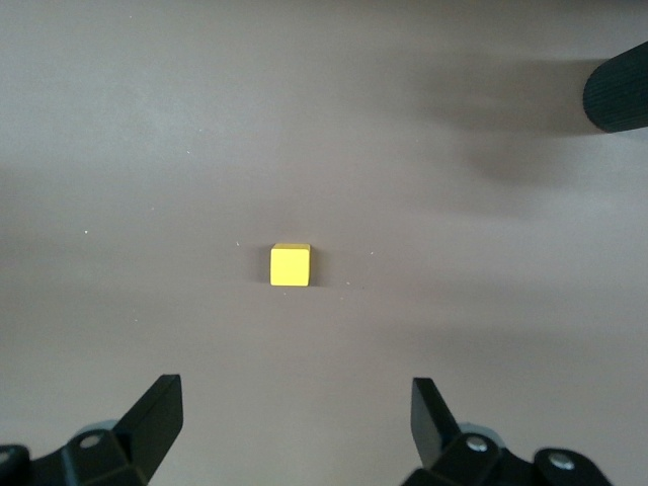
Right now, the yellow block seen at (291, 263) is 0.36 meters from the gripper tips.
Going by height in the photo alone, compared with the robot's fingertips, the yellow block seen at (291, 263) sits higher.
